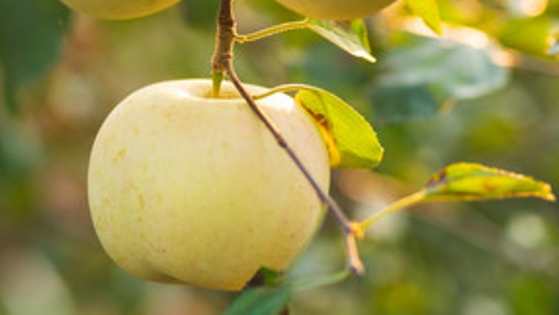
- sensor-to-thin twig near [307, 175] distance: 43.4 centimetres
